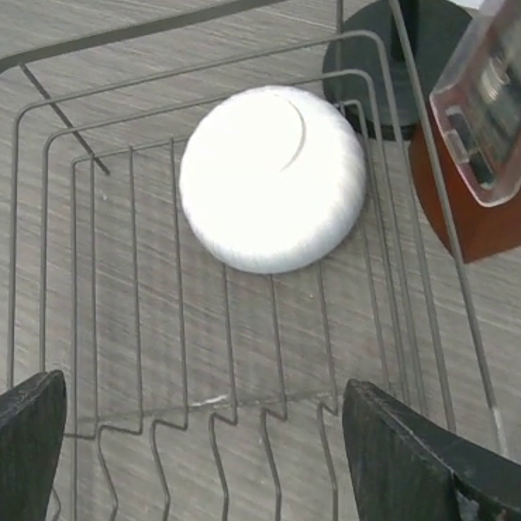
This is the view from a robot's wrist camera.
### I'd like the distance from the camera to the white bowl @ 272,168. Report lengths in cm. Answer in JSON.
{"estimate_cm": 33.5}

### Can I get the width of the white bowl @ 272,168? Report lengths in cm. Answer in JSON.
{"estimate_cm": 10.9}

